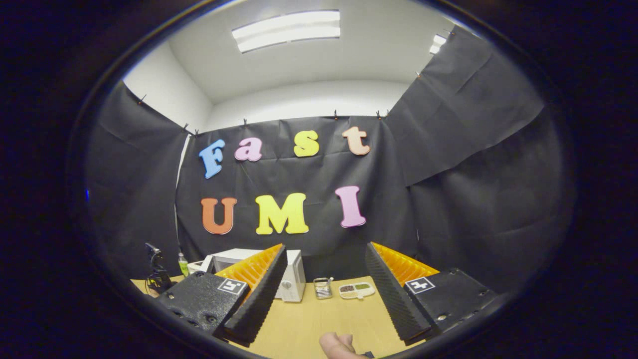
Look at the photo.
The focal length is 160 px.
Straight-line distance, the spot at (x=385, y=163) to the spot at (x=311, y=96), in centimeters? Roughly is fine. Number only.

148

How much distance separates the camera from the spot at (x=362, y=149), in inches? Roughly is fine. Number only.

47

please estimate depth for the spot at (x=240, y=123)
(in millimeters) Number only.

1244

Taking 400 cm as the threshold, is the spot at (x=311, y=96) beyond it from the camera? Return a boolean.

false

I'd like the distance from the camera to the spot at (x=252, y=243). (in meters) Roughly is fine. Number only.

0.93

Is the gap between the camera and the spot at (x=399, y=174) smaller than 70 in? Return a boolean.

true

